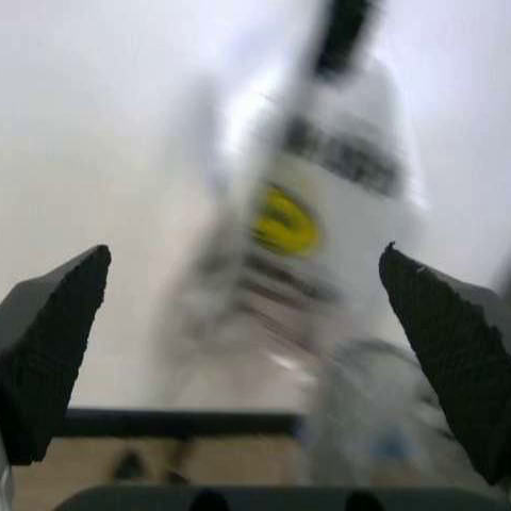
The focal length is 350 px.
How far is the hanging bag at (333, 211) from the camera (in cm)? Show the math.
Actual size ≈ 27.3 cm
Edges: (195, 198), (419, 219)
Size in the image = √((419 − 195)² + (219 − 198)²) = 225 px
Depth = focal length × actual size ÷ size in the image = 350 × 27.3 ÷ 225 = 42.5 cm
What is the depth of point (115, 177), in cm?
40.5
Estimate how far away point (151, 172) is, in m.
0.411
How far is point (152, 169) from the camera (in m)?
0.410
